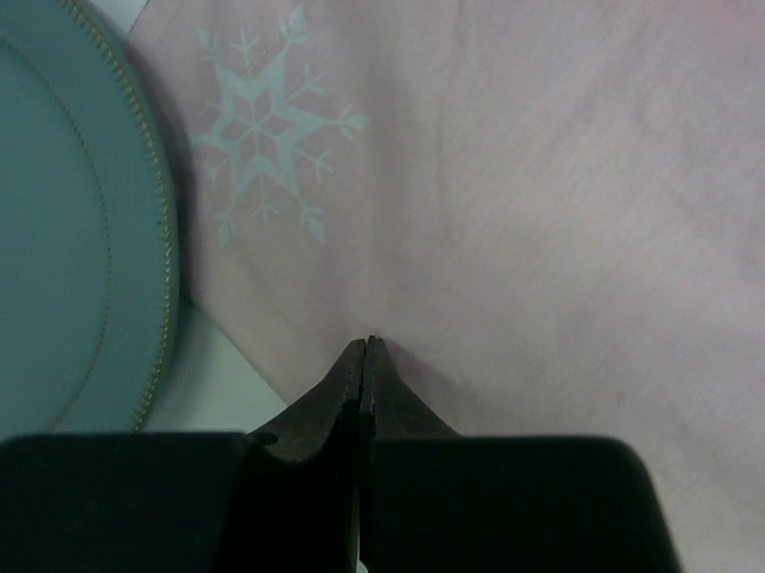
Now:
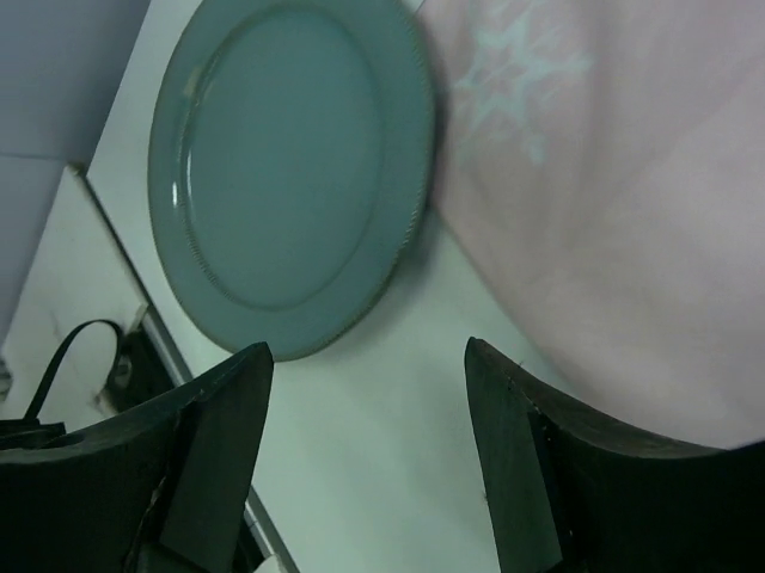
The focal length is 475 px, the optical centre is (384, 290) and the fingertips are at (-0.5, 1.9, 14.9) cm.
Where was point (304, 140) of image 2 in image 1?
out of view
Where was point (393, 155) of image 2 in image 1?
[124, 243]
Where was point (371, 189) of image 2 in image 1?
[98, 289]
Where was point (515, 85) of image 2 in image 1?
[280, 144]
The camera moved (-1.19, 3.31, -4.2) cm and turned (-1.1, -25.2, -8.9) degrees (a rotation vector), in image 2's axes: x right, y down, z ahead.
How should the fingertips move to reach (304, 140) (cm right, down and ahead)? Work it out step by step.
In image 1: out of view, so can't triangulate
Depth ≈ 24.4 cm
Right of the camera = (x - centre x) * depth / focal length = (304 - 384) * 24.4 / 475 = -4.1 cm
Down from the camera = (y - centre y) * depth / focal length = (140 - 290) * 24.4 / 475 = -7.7 cm
Offset = (right, down, depth) - fingertips = (-4.1, -7.7, 24.4) - (-0.5, 1.9, 14.9) = (-3.6, -9.6, 9.5) cm
If I closed now, would that point be between the fingertips? no
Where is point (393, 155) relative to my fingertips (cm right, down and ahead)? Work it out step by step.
In image 1: (124, 243)
Lens distortion: small
Without the rotation = (124, 243) rotated by (1.1, 25.2, 8.9) degrees = (363, 220)
Shift in y = 220 - 155 = 65 px
Pixels from centre = 220 - 290 = -70 px
Depth = (focal length * move down - pixels from centre * move ahead) / shift = (475 * 3.31 - (-70) * (-4.2)) / 65 = (1572.25 - 294) / 65 = 1278.25 / 65 = 19.7 cm
Right of the camera = (x - centre x) * depth / focal length = (393 - 384) * 19.7 / 475 = 0.4 cm
Down from the camera = (y - centre y) * depth / focal length = (155 - 290) * 19.7 / 475 = -5.6 cm
Offset = (right, down, depth) - fingertips = (0.4, -5.6, 19.7) - (-0.5, 1.9, 14.9) = (0.9, -7.5, 4.8) cm
If I closed now, would that point be between the fingertips? no
